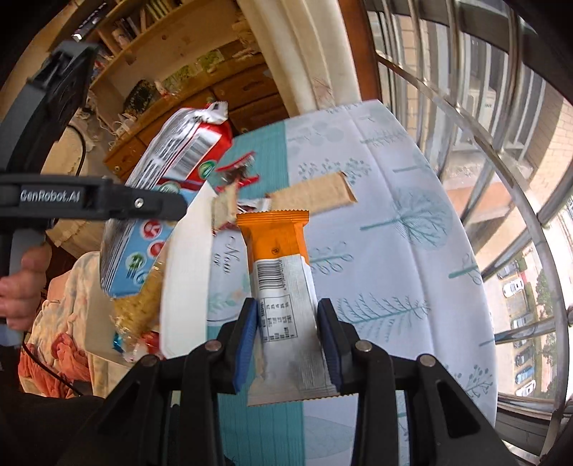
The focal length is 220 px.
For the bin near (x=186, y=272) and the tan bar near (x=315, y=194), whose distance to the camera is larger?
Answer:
the tan bar
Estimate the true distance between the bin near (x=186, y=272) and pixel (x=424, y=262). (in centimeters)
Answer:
28.6 centimeters
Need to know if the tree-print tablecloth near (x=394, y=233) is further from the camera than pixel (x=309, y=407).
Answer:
yes
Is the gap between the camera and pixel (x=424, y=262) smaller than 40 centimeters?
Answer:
yes
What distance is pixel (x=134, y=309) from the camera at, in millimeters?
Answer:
228 millimeters
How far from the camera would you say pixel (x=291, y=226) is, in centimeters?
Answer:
14.6 centimeters
